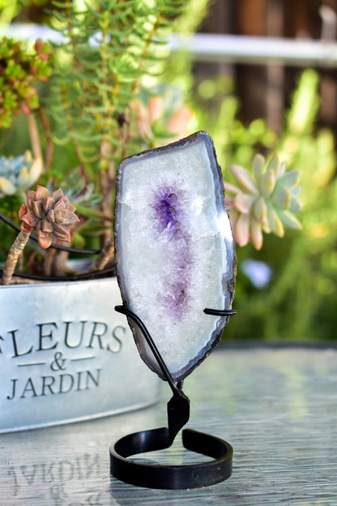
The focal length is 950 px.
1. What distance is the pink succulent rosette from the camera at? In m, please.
0.628
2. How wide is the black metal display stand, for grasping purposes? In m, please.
0.080
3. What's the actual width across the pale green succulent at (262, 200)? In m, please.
0.068
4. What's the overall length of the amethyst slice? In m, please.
0.158
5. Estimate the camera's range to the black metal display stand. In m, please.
0.681
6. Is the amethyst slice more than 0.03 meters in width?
Yes
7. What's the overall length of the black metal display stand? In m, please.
0.120
